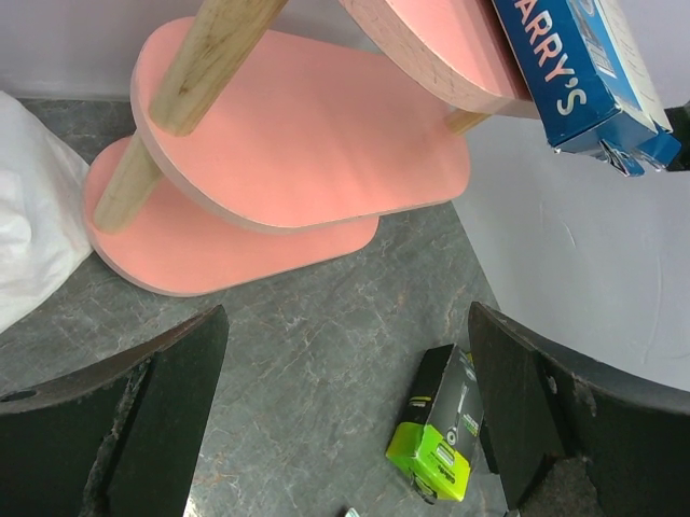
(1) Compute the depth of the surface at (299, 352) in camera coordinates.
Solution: 50.4 cm
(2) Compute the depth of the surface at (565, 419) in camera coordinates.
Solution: 8.1 cm
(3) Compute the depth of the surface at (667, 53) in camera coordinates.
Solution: 60.4 cm
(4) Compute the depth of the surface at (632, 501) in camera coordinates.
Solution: 6.6 cm
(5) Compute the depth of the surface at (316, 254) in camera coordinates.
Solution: 53.5 cm
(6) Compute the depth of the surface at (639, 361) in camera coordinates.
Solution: 72.9 cm
